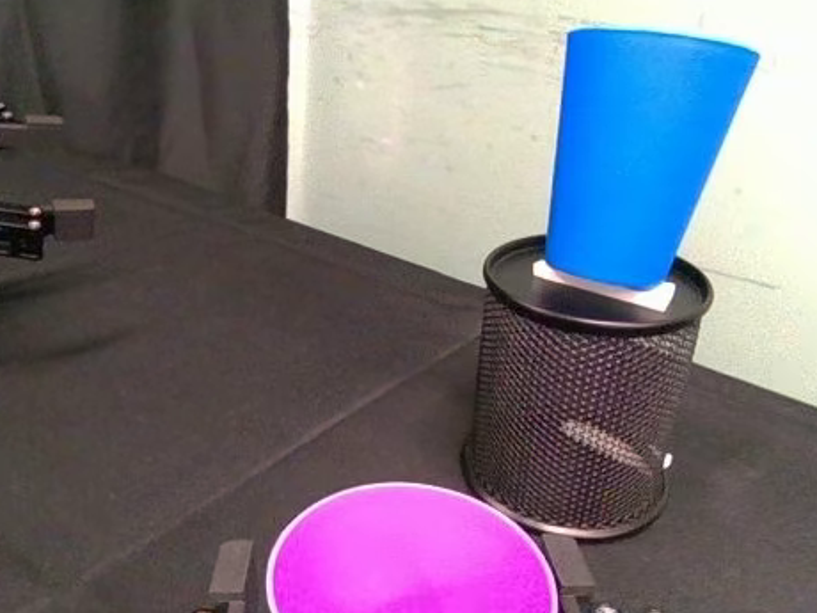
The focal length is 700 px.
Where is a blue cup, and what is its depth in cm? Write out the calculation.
Pixel: (649, 105)
Edge pixels: (628, 287), (665, 32)
Size in the image = sqrt((665 - 628)^2 + (287 - 32)^2) = 258 px
True size ≈ 8.2 cm
Depth = focal length * true size / size in the image = 700 * 8.2 / 258 = 22.2 cm
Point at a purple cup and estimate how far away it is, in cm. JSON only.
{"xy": [411, 594], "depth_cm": 16.9}
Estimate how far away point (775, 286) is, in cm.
64.1
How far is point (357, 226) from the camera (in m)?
0.972
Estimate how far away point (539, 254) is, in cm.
28.9
